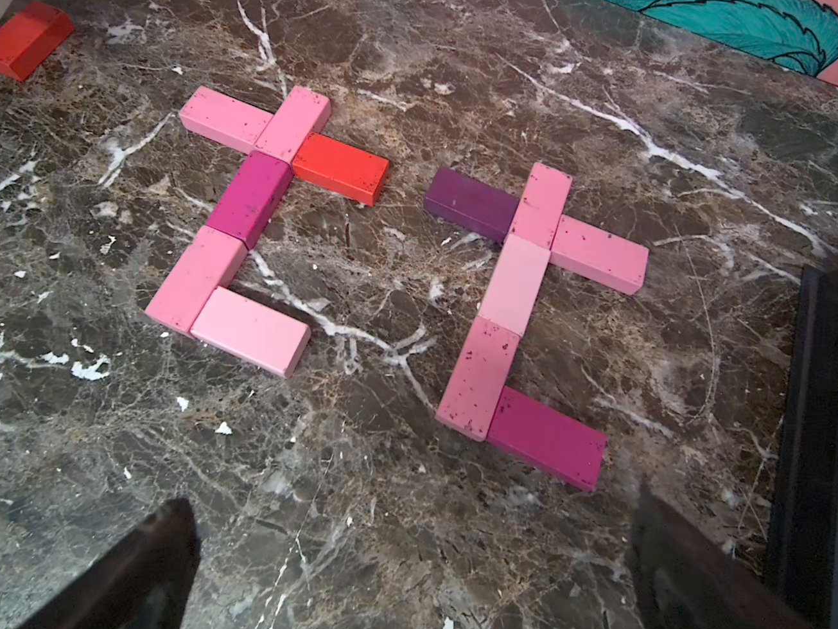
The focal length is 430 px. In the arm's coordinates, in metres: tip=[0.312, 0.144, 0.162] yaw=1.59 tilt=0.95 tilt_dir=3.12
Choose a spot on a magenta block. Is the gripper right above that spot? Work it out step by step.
Magenta block: pixel (533, 433)
Going straight down, the gripper lands at: (394, 516)
Gap right in the image ≈ 0.075 m
Gap up in the image ≈ 0.039 m
Image right, in the arm's axes = (cos(yaw), sin(yaw)) = (cos(1.59), sin(1.59)) = (-0.019, 1.000)
Image up, in the arm's axes = (-sin(yaw), cos(yaw)) = (-1.000, -0.019)
Move = gap right × image right + gap up × image up = 0.075 × (-0.019, 1.000) + 0.039 × (-1.000, -0.019) = (-0.040, 0.074) m
New position = tip + move = (0.312, 0.144) + (-0.040, 0.074) = (0.272, 0.218) m
Distance to move = √((-0.040)² + 0.074²) = 0.084 m
Lined up (within 0.02 m)? 0.084 ≥ 0.02, so no
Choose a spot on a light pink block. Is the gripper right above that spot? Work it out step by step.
Light pink block: pixel (593, 254)
Going straight down, the gripper lands at: (394, 516)
Gap right in the image ≈ 0.126 m
Gap up in the image ≈ 0.142 m
Image right, in the arm's axes = (cos(yaw), sin(yaw)) = (cos(1.59), sin(1.59)) = (-0.019, 1.000)
Image up, in the arm's axes = (-sin(yaw), cos(yaw)) = (-1.000, -0.019)
Move = gap right × image right + gap up × image up = 0.126 × (-0.019, 1.000) + 0.142 × (-1.000, -0.019) = (-0.144, 0.123) m
New position = tip + move = (0.312, 0.144) + (-0.144, 0.123) = (0.168, 0.267) m
Distance to move = √((-0.144)² + 0.123²) = 0.189 m
Lined up (within 0.02 m)? 0.189 ≥ 0.02, so no
